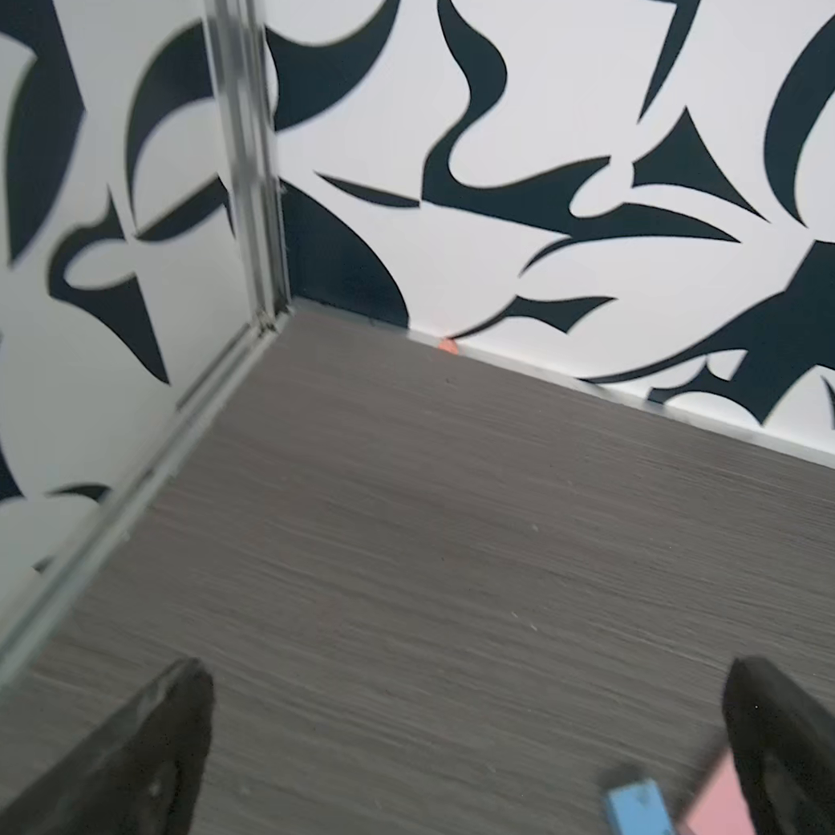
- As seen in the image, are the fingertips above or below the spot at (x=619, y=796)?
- above
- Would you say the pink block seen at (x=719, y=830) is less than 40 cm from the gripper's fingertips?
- yes
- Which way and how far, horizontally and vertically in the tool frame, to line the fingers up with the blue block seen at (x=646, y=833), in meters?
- 0.100 m right, 0.238 m down
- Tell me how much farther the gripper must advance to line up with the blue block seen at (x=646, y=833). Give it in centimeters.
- approx. 9.2 cm
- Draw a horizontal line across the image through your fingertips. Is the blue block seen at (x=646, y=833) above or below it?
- below
